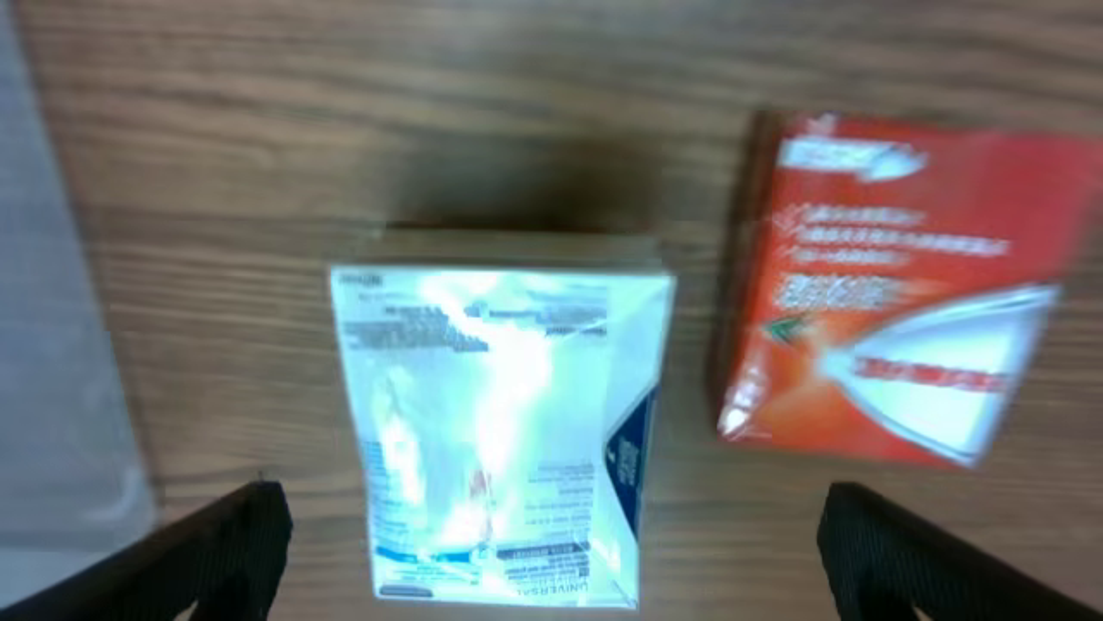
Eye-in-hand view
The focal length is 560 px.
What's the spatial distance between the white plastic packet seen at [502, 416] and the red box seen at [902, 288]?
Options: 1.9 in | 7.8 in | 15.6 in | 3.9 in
3.9 in
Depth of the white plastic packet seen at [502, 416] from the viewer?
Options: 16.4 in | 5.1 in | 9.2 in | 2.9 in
5.1 in
